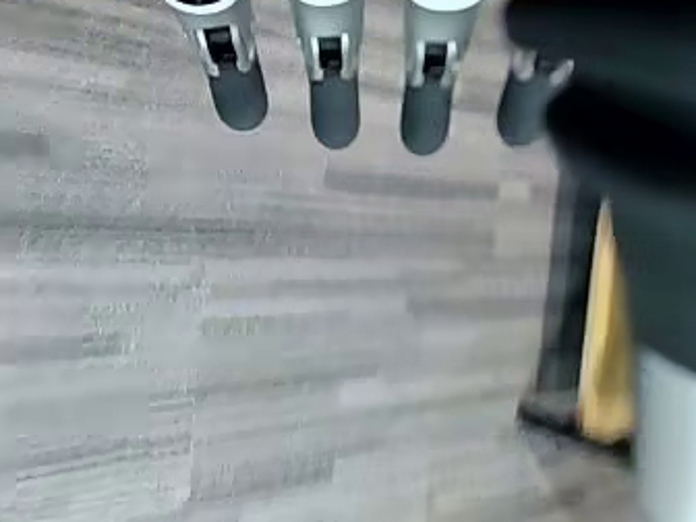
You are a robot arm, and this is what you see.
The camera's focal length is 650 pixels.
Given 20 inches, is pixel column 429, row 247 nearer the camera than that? no
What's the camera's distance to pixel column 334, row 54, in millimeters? about 153 millimeters
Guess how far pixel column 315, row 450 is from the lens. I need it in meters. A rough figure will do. about 0.82 meters
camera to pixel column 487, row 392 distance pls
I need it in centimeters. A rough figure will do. about 97 centimeters
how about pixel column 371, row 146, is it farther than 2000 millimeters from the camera no
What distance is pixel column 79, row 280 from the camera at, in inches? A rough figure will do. about 26 inches
